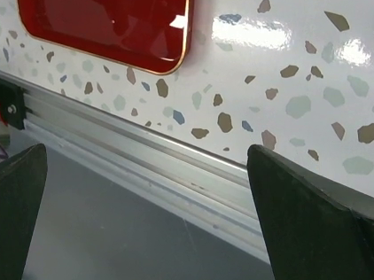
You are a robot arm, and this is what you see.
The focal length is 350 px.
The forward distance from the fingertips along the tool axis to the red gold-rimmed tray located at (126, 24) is 19.9 cm.
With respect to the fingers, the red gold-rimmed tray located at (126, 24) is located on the left.
